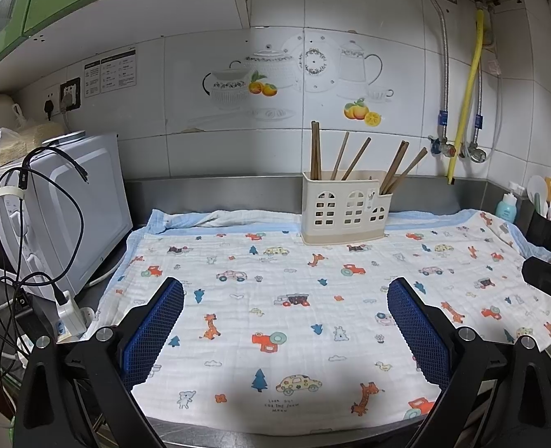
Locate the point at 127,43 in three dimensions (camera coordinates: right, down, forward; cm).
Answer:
(-37.3, -43.2, 42.7)

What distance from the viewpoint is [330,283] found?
0.420 metres

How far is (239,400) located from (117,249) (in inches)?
17.25

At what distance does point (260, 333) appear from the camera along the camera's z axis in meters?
0.326

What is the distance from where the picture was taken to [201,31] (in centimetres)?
44.0

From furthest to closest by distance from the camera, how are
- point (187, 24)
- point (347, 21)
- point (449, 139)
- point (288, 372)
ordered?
point (449, 139)
point (347, 21)
point (187, 24)
point (288, 372)

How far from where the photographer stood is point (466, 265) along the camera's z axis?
0.426m

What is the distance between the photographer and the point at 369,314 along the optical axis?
0.349 m

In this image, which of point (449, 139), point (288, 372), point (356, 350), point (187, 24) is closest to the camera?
point (288, 372)

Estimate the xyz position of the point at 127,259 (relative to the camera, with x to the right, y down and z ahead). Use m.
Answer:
(-0.305, 0.077, 0.458)

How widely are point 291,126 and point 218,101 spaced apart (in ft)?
0.596

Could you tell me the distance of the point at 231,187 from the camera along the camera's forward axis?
1.943ft

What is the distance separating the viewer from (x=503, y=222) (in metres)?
0.496

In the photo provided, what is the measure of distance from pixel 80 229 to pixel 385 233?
65.3 centimetres

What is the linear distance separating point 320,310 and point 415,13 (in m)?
0.746

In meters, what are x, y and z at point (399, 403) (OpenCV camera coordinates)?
(0.138, 0.209, 0.211)

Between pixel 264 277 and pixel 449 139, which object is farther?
pixel 449 139

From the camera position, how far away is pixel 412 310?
8.4cm

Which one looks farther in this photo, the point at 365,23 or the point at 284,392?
the point at 365,23

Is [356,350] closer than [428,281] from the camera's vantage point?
Yes

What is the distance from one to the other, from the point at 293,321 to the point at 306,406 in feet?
0.440

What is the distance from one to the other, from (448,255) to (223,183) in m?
0.546

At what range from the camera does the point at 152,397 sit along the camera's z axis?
22.0cm
